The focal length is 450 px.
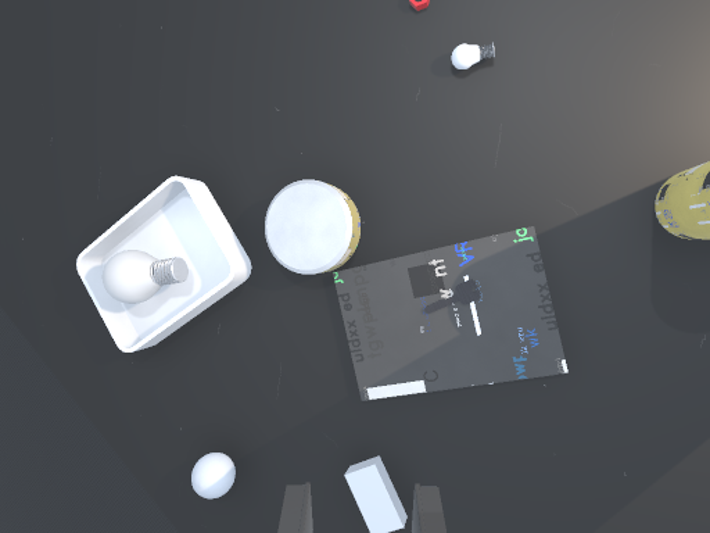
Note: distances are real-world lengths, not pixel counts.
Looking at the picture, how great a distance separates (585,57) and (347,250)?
0.815 ft

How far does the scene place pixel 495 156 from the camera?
1.258 feet

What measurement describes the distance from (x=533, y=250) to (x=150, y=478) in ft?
1.554

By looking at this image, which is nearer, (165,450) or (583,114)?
(583,114)

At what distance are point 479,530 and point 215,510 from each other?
0.275m

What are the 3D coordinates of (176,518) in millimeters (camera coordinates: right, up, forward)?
(-198, -279, 498)

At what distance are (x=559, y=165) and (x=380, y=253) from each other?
168 mm

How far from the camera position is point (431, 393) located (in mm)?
409

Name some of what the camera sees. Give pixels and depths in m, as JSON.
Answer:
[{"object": "tray", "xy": [164, 238], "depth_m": 0.482}, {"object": "bulb", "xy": [470, 54], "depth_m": 0.369}, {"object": "key", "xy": [458, 296], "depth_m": 0.386}, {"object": "book", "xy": [456, 331], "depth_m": 0.391}, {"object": "ball", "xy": [212, 475], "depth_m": 0.437}, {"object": "can", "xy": [312, 226], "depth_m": 0.397}]

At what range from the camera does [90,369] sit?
52.4cm

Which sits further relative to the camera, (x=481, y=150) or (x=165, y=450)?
(x=165, y=450)

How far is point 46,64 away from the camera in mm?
521

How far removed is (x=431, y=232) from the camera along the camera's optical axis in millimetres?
402

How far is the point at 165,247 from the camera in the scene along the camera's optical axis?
48.2 cm

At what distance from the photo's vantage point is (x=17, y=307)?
553mm

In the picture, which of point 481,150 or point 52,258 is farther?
point 52,258

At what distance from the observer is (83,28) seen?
0.503 metres

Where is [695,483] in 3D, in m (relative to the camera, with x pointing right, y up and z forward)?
(0.267, -0.170, 0.352)
